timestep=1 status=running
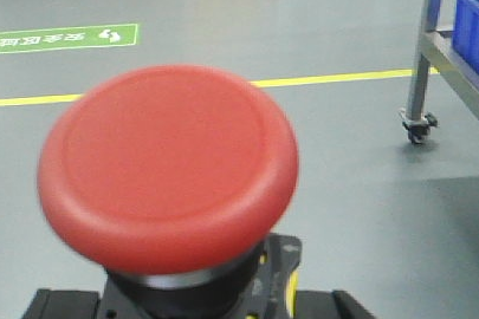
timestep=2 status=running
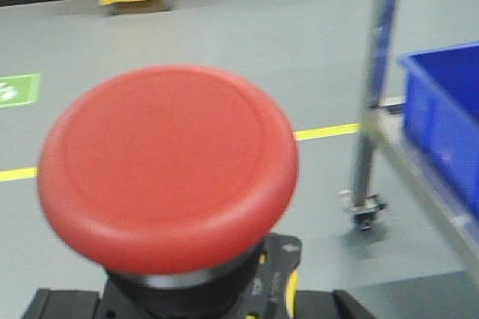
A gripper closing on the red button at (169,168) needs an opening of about 1.7 in.
